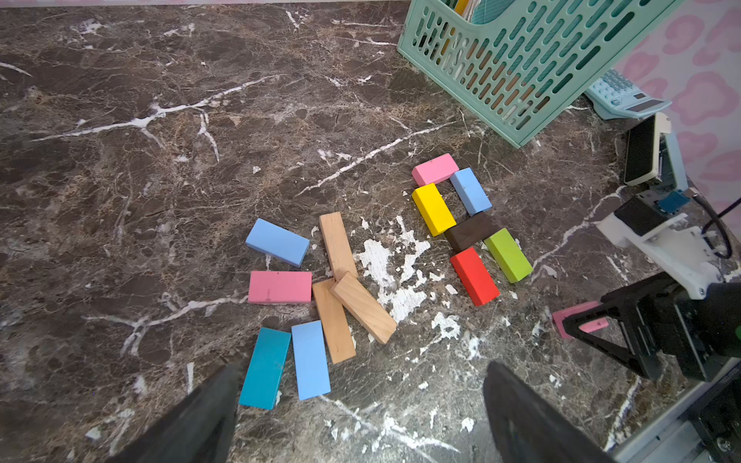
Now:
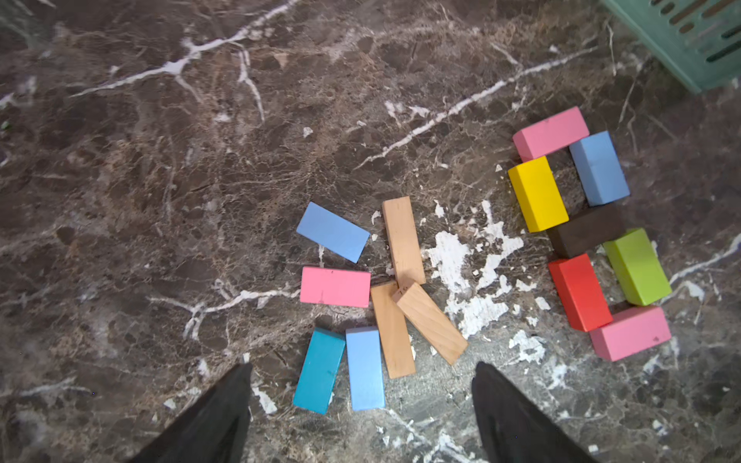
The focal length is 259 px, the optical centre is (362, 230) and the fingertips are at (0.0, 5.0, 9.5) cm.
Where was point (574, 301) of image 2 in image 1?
[472, 282]
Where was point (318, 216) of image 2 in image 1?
[265, 227]
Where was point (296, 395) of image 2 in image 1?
[242, 398]
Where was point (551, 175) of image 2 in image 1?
[441, 197]
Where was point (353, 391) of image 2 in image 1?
[299, 385]
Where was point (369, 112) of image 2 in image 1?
[306, 156]
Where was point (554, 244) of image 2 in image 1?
[451, 244]
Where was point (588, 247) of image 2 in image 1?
[473, 242]
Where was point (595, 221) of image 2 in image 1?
[474, 224]
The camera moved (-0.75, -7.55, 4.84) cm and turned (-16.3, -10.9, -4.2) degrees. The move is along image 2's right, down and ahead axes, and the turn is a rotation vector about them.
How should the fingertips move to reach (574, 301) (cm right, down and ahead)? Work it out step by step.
In image 1: (472, 282)
Lens distortion: small
Without the rotation = (472, 282) rotated by (16.3, 10.9, 4.2) degrees = (531, 219)
Shift in y = 219 - 301 = -82 px
Pixels from centre = 219 - 230 = -11 px
Depth = (focal length * move down - pixels from centre * move ahead) / shift = (259 * (-7.55) - (-11) * 4.84) / (-82) = (-1955.45 - (-53.24)) / (-82) = -1902.21 / (-82) = 23.2 cm
Right of the camera: about 19.1 cm
Down from the camera: about 6.0 cm
Offset = (right, down, depth) - fingertips = (19.1, 6.0, 23.2) - (0.0, 5.0, 9.5) = (19.1, 1.0, 13.7) cm
Between the fingers? no
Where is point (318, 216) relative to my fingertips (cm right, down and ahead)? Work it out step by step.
In image 1: (265, 227)
Lens distortion: small
Without the rotation = (265, 227) rotated by (16.3, 10.9, 4.2) degrees = (318, 148)
Shift in y = 148 - 216 = -68 px
Pixels from centre = 148 - 230 = -82 px
Depth = (focal length * move down - pixels from centre * move ahead) / shift = (259 * (-7.55) - (-82) * 4.84) / (-68) = (-1955.45 - (-396.88)) / (-68) = -1558.57 / (-68) = 22.9 cm
Right of the camera = (x - centre x) * depth / focal length = (318 - 362) * 22.9 / 259 = -3.9 cm
Down from the camera = (y - centre y) * depth / focal length = (216 - 230) * 22.9 / 259 = -1.2 cm
Offset = (right, down, depth) - fingertips = (-3.9, -1.2, 22.9) - (0.0, 5.0, 9.5) = (-3.9, -6.2, 13.4) cm
Between the fingers? no
